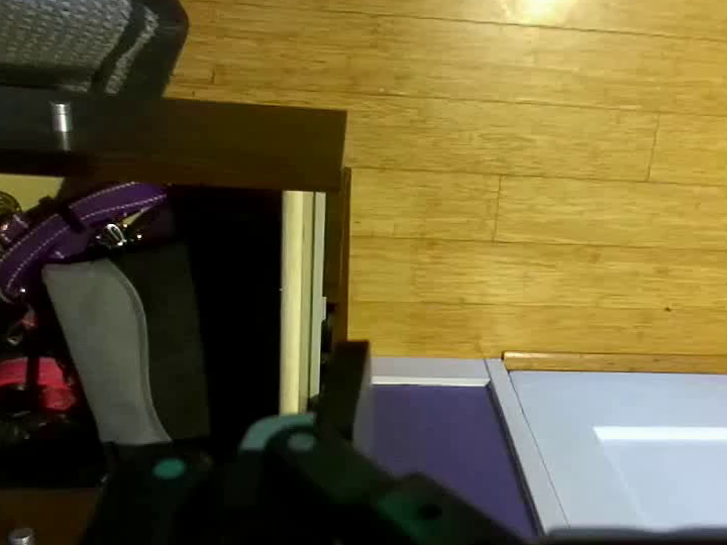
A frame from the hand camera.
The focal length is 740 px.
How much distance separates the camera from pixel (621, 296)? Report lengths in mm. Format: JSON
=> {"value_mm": 1586}
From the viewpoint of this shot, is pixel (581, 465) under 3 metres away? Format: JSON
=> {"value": true}
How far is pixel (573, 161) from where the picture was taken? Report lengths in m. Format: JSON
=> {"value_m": 1.47}
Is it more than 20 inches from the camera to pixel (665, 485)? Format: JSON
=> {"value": true}
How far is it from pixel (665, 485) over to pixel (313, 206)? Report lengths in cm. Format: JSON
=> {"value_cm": 113}
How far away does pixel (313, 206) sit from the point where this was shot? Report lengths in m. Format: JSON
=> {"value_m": 0.49}
